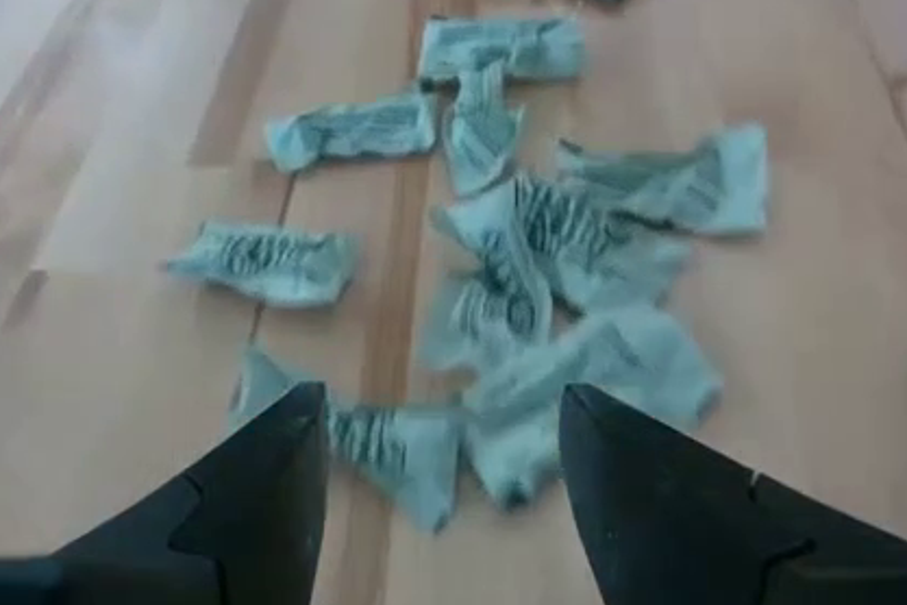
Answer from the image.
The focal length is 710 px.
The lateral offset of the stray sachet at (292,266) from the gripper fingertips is four centimetres to the left.
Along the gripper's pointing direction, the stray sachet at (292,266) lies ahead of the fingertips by nine centimetres.
